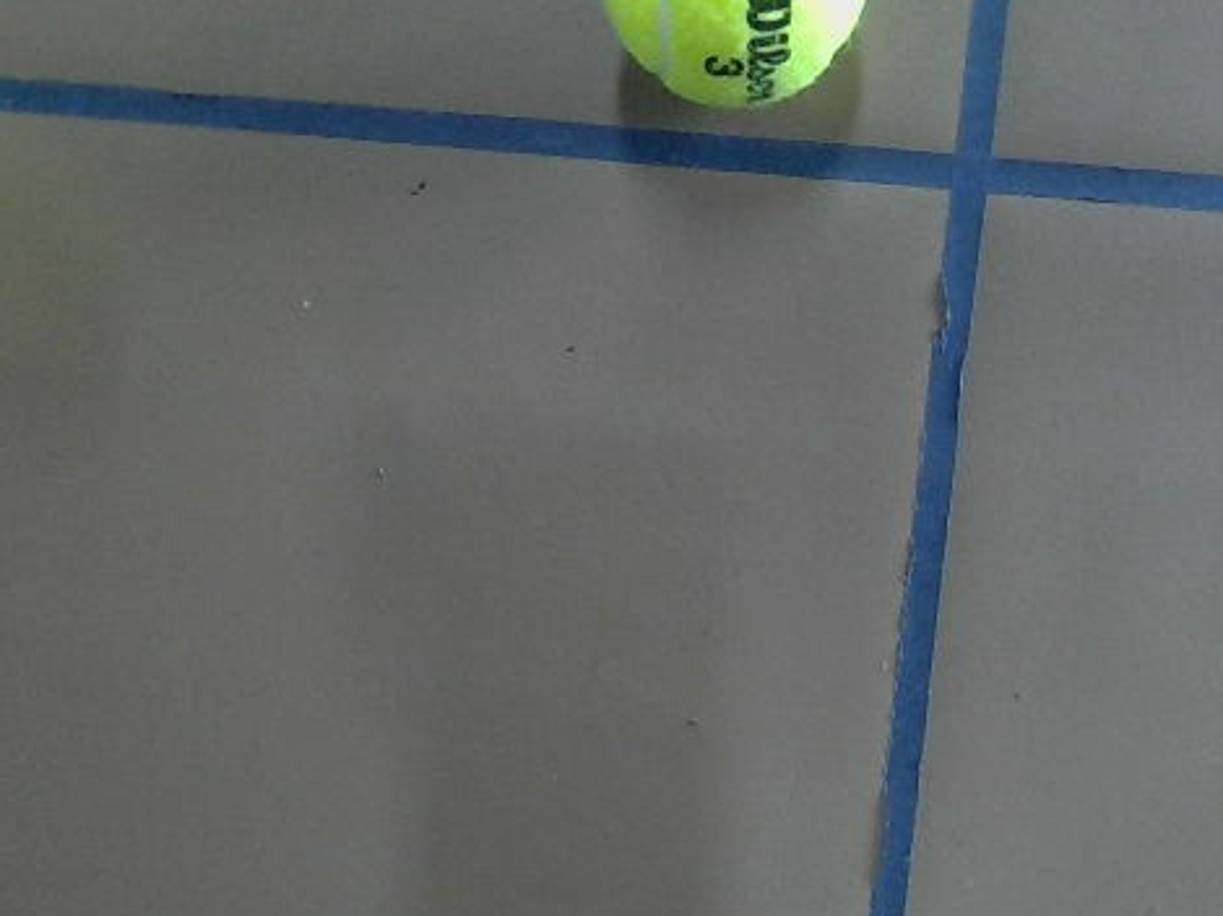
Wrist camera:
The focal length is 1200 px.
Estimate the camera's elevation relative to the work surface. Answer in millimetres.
350

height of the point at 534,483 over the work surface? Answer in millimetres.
0

